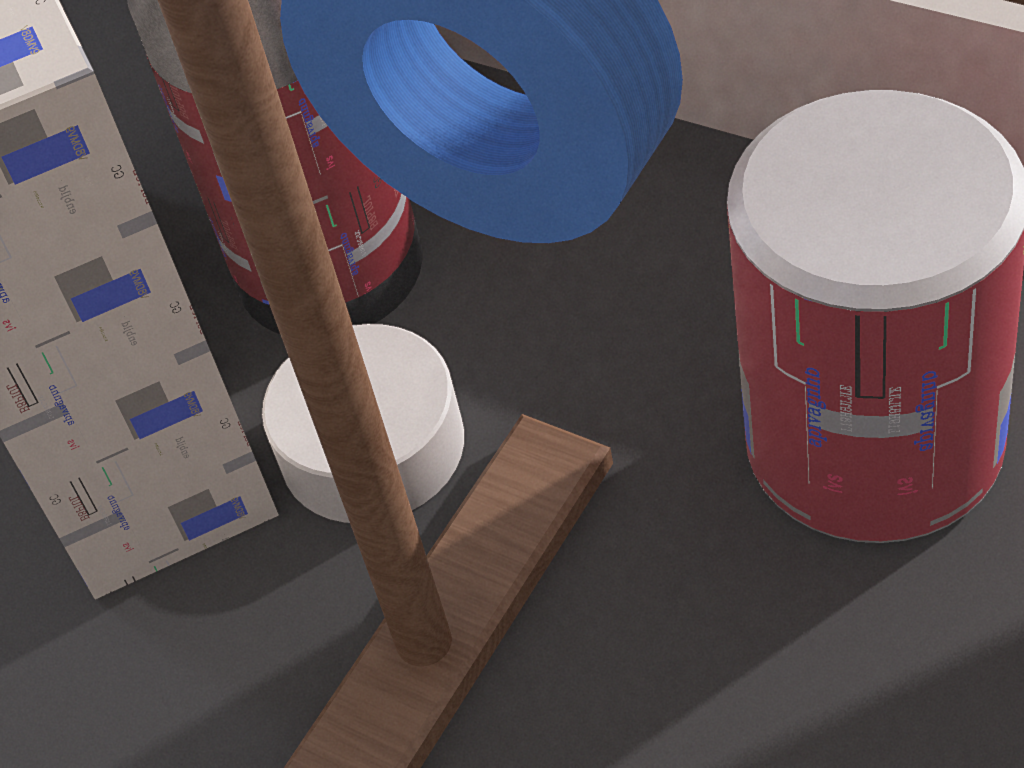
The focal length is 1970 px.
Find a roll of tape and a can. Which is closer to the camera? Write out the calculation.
Roll of tape: pixel (485, 128), depth ≈ 32.7 cm
Can: pixel (877, 310), depth ≈ 46.9 cm
Compare the depths: 32.7 < 46.9
Answer: roll of tape
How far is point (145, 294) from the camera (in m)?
0.500
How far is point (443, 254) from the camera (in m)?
0.643
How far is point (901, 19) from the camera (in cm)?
58.1
